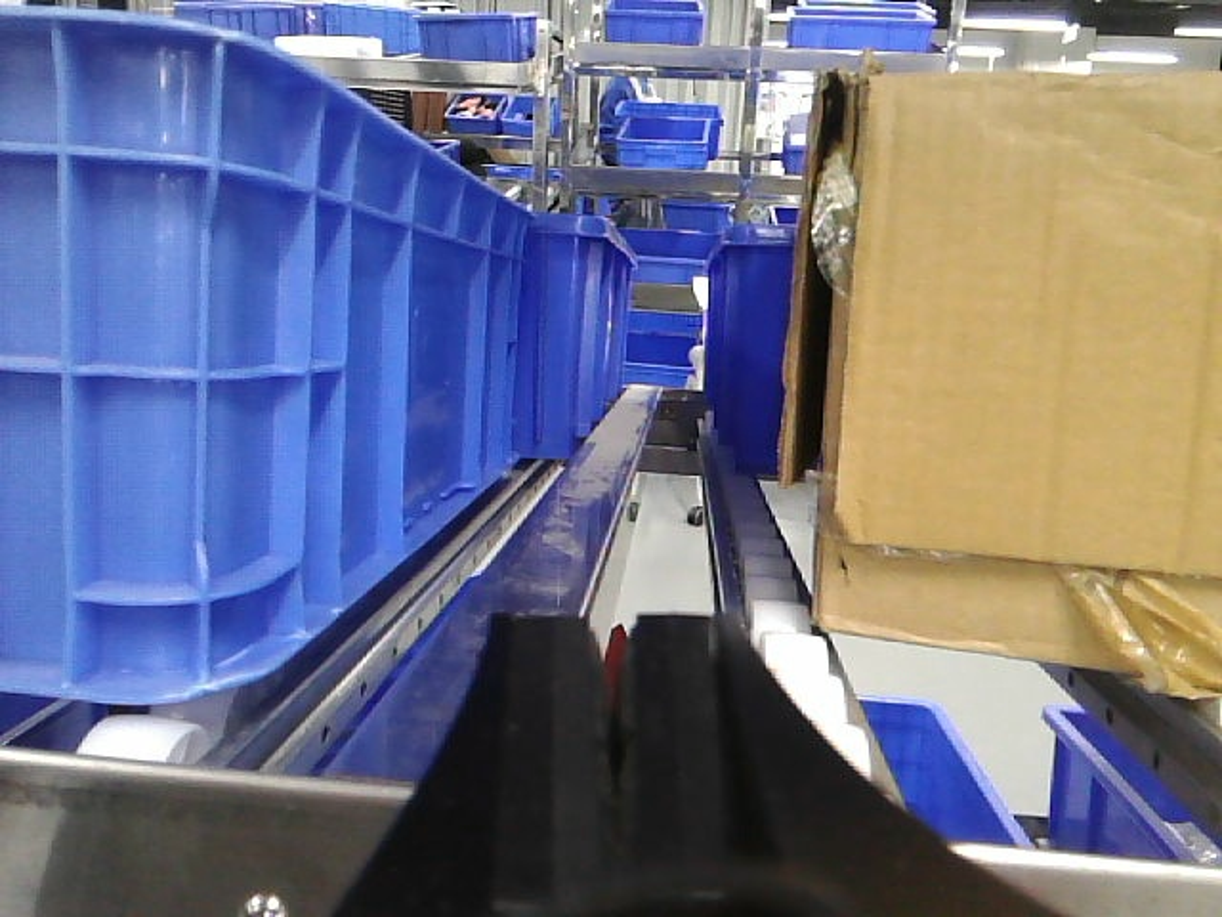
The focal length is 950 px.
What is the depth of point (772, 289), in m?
0.643
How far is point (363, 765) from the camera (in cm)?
22.9
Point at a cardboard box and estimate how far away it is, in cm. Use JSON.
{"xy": [1032, 325], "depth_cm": 30.2}
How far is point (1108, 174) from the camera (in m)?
0.295
